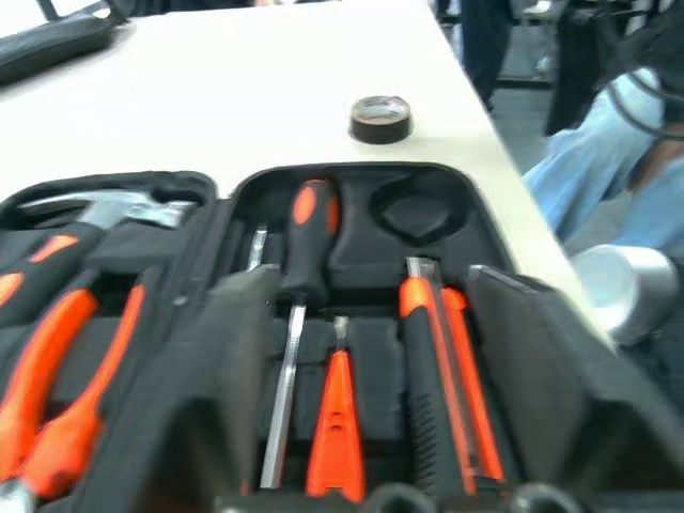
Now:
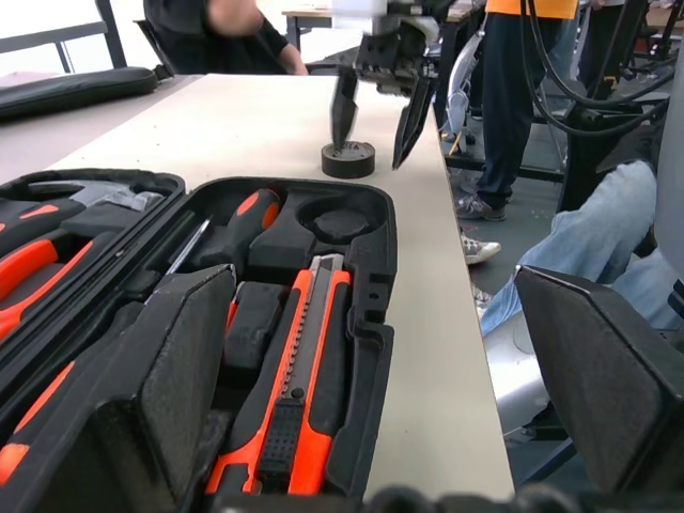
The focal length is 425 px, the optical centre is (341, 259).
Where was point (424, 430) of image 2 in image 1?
hidden
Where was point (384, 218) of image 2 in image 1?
[469, 205]
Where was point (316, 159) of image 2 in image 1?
[341, 122]
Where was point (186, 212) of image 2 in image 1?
[233, 224]
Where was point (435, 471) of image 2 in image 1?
out of view
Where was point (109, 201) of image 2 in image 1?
[130, 217]
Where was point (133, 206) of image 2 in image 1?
[163, 222]
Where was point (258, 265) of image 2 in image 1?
[345, 288]
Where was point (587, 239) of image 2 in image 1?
[591, 159]
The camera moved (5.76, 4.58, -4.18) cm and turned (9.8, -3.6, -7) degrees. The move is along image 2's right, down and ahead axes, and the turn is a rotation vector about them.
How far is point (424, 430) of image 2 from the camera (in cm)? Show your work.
In image 1: hidden, so can't triangulate
Depth by eye ≈ 17.1 cm
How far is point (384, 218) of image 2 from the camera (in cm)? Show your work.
In image 1: (469, 205)
Lens distortion: small
Corrected for the turn = (469, 205) rotated by (-9.8, 3.6, 7) degrees = (499, 295)
Shift in x = 499 − 384 = 115 px
Pixels from centre = 499 − 341 = 158 px
Depth = (focal length × move right − pixels from centre × move ahead) / shift = (425 × 5.76 − 158 × (-4.18)) / 115 = (2448 − (-660.44)) / 115 = 3108.44 / 115 = 27.0 cm
